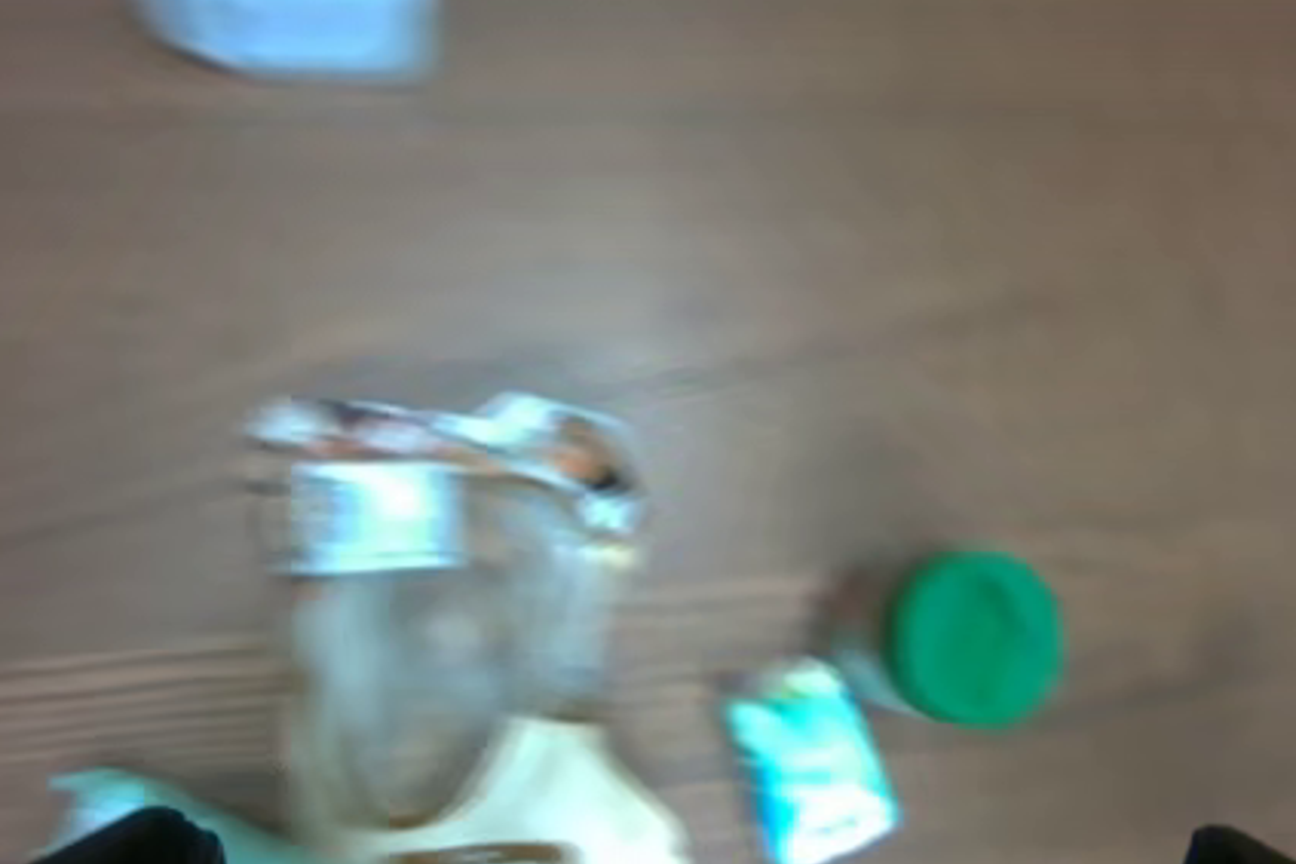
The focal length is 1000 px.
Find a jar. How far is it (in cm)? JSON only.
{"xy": [945, 623], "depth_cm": 36.4}
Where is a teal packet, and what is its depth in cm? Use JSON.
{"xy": [828, 810], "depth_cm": 40.5}
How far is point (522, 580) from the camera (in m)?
0.36
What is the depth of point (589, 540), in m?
0.37
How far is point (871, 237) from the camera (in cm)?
46.1
